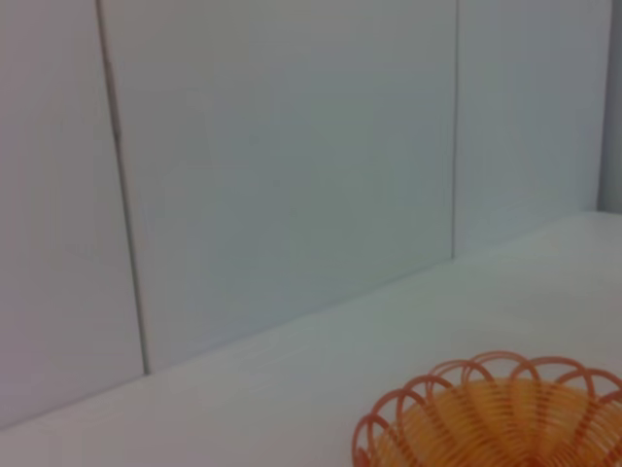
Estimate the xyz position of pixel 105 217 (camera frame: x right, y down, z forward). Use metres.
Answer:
(-0.137, -0.013, 0.411)

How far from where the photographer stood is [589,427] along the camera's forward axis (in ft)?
1.093

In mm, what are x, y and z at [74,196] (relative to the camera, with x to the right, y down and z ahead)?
(-152, -27, 395)

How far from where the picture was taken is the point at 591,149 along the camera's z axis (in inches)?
34.68

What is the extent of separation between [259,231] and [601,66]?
0.625 meters

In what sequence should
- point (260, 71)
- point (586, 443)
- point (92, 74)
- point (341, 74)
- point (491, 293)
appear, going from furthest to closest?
point (491, 293), point (341, 74), point (260, 71), point (92, 74), point (586, 443)

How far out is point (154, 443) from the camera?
37.6 centimetres

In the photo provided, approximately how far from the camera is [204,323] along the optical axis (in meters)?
0.484

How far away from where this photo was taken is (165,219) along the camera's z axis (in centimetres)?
44.2

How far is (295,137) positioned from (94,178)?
6.99 inches

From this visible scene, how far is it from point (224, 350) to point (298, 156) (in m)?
0.178

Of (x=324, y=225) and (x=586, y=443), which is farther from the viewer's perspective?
(x=324, y=225)

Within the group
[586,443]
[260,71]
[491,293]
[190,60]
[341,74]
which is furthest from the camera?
[491,293]

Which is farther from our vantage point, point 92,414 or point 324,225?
point 324,225

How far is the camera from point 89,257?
41.0cm

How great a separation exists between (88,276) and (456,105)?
1.405 ft

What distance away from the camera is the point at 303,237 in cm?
53.8

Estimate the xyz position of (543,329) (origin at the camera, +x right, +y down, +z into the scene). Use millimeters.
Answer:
(205, 80, 513)

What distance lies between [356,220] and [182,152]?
0.204 m

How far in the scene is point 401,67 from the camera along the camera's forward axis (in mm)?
579

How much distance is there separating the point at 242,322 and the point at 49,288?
0.547 ft

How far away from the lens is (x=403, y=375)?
0.445m

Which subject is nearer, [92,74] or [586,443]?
[586,443]
